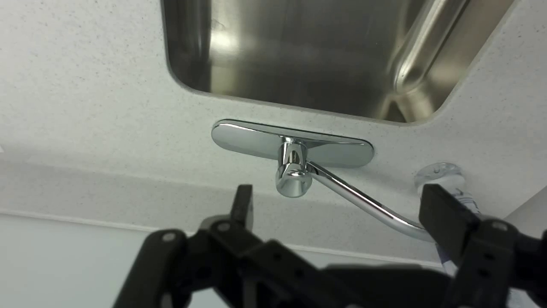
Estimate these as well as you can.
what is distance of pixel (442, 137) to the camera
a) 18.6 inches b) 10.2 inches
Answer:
a
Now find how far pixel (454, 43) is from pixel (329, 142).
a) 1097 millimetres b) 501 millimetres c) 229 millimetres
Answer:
c
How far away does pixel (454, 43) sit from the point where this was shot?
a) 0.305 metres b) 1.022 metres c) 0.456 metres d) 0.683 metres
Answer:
c
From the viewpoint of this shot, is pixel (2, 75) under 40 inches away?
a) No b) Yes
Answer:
b
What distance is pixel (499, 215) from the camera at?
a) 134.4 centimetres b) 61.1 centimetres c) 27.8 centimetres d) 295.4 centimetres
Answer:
b
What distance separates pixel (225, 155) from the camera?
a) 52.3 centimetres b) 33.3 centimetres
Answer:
a
